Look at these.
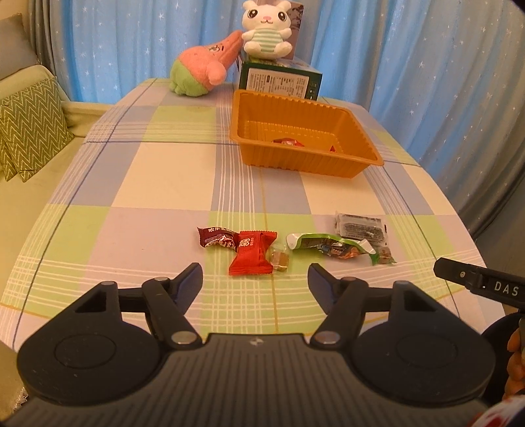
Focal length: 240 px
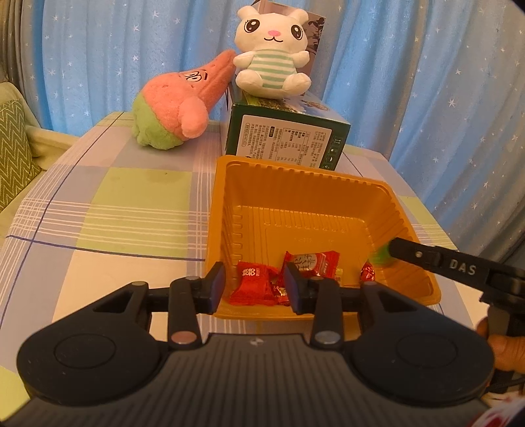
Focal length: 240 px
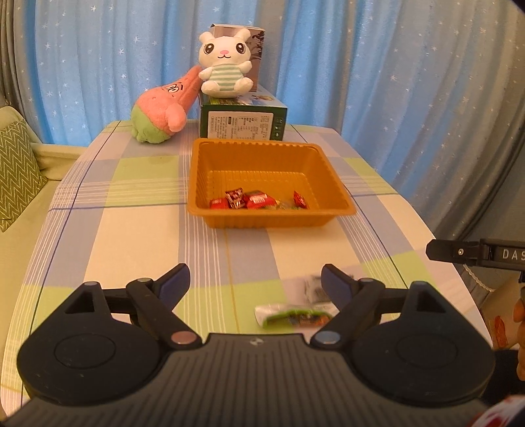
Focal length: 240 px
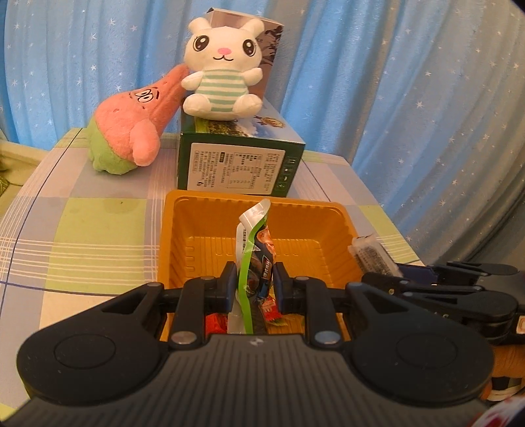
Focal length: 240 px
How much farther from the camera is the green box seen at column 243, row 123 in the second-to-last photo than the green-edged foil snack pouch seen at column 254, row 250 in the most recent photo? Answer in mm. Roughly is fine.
407 mm
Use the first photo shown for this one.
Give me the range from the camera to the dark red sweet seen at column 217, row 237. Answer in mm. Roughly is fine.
284 mm
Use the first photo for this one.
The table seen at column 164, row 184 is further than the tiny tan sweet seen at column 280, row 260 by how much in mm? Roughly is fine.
73 mm
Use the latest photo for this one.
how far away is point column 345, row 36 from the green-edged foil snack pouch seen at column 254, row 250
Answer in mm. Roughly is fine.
688 mm
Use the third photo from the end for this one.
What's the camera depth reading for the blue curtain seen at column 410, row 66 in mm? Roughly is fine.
482 mm
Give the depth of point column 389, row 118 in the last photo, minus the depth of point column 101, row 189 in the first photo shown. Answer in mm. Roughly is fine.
362 mm
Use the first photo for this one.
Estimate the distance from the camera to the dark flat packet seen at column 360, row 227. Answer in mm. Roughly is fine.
325 mm
